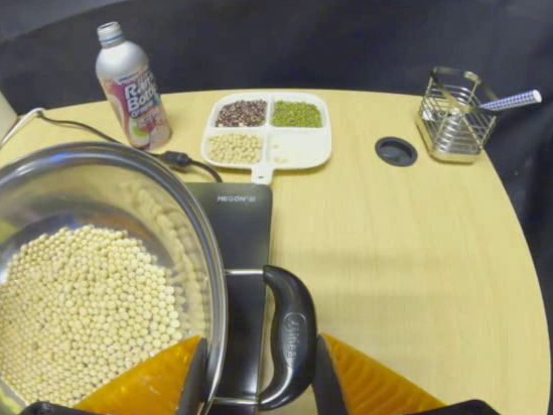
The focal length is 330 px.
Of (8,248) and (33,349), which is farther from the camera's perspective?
(8,248)

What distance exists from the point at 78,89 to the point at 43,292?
615 millimetres

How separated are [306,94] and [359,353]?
428 mm

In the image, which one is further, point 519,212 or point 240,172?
point 519,212

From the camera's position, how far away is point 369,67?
550 millimetres

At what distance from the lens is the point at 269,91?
0.480 m

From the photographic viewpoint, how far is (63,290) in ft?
0.673

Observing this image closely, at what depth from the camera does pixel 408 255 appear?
0.297 metres

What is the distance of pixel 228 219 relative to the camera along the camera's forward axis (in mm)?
281

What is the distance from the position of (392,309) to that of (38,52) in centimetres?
83.5

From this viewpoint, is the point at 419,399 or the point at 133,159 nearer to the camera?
the point at 419,399

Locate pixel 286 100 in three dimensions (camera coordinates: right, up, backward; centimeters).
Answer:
(1.7, 18.0, -45.7)

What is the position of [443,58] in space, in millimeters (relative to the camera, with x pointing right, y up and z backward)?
(326, 322, -498)

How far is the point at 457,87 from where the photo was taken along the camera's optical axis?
0.333m

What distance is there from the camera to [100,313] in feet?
0.641

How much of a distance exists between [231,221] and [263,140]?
0.537 ft

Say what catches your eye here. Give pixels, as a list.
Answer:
- wire holder [452, 117]

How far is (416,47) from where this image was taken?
0.492 m
